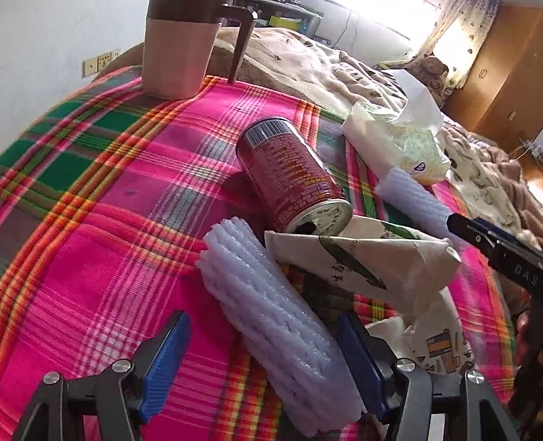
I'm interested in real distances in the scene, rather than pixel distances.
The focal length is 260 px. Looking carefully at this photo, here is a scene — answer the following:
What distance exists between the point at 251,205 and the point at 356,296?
0.094 metres

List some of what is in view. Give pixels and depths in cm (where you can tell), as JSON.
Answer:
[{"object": "white ribbed foam net sleeve", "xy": [268, 329]}, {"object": "brown handle", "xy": [240, 46], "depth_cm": 23.3}]

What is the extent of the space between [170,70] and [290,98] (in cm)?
16.0

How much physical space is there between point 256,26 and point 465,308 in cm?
239.6

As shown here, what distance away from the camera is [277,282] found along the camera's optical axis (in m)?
0.122

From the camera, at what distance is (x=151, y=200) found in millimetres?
156

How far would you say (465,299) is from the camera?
19.5 centimetres

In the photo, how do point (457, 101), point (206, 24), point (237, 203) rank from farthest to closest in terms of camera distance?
point (457, 101), point (206, 24), point (237, 203)

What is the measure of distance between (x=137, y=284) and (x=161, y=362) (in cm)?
5.7

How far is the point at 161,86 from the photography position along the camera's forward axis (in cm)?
24.2

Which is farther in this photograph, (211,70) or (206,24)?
(211,70)

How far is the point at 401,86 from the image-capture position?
22.3 cm

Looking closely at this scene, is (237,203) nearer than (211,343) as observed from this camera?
No

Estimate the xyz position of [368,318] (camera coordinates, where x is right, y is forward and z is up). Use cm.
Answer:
(6.3, 15.1, -6.2)

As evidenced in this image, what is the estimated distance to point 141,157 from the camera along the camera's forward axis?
179mm

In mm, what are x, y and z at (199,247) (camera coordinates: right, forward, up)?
(-42, 147, -15)

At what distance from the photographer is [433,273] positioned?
106mm

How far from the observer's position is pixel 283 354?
0.104 m
